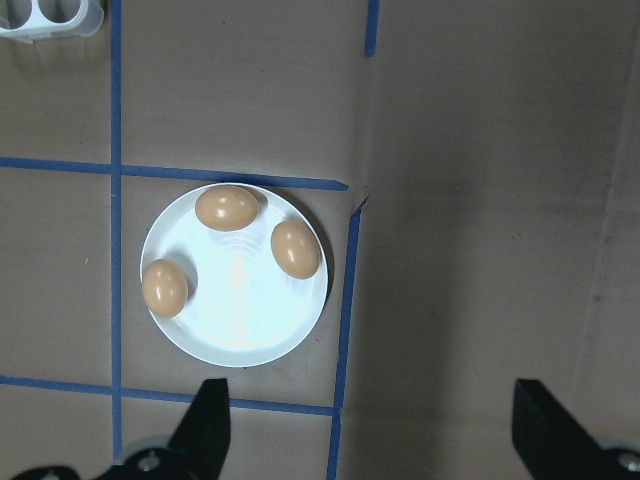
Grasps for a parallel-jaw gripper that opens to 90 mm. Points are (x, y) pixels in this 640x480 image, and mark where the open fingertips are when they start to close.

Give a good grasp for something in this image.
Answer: [[178, 185], [239, 242]]

